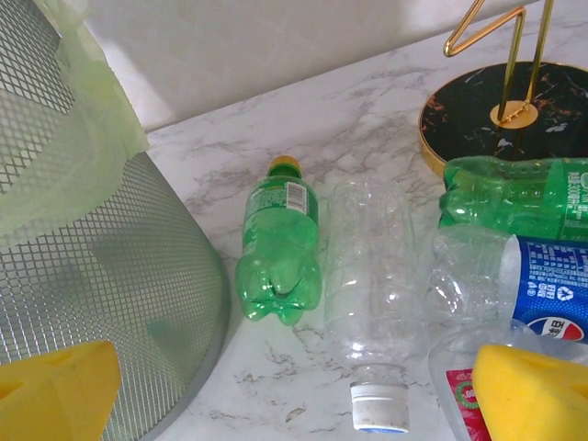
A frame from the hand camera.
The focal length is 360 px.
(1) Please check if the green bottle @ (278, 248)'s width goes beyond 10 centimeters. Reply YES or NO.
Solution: NO
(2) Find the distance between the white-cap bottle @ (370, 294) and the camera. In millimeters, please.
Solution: approx. 220 millimeters
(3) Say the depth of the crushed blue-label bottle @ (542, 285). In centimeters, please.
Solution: approx. 18.7 centimeters
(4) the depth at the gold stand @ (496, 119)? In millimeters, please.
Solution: approx. 307 millimeters
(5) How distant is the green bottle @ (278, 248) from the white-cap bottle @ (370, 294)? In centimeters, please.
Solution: approx. 7.3 centimeters
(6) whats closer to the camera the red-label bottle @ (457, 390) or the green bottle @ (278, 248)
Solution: the red-label bottle
